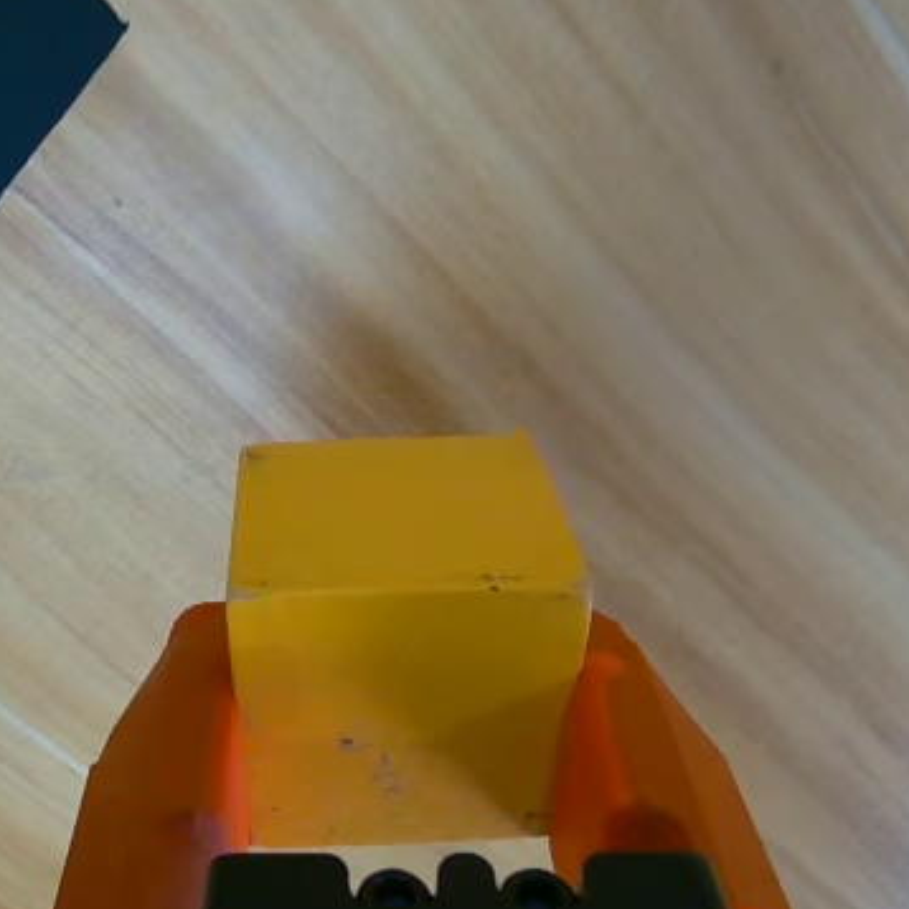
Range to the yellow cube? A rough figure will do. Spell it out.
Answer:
twelve centimetres
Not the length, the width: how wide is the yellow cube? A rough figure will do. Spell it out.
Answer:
four centimetres
